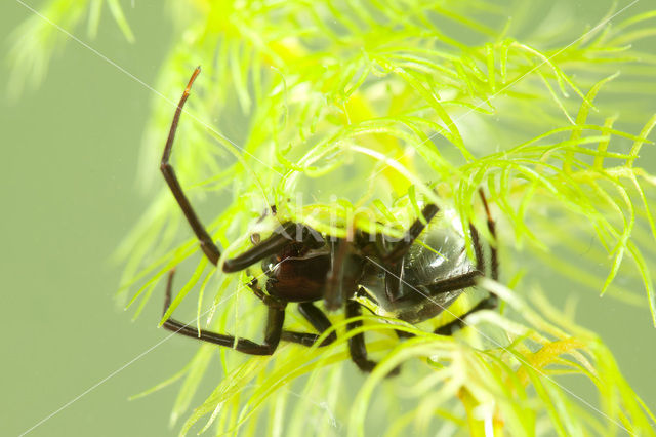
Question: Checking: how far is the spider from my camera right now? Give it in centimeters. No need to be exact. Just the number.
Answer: 6

